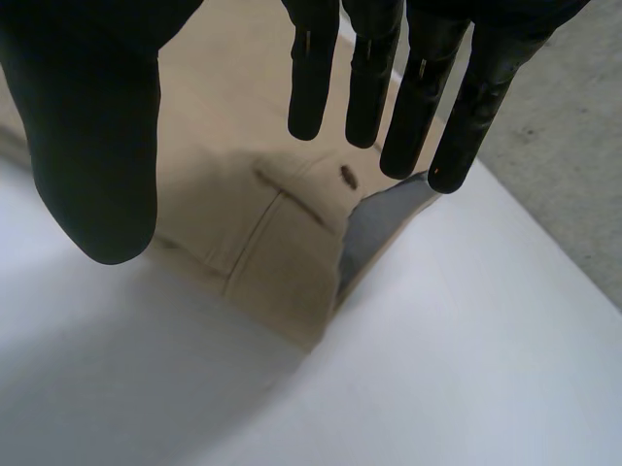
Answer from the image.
the spot at <604, 423> distance to camera:
28.7 cm
measured depth of the spot at <542, 138>:
54.5 cm
the spot at <490, 94> camera range:
10.9 cm
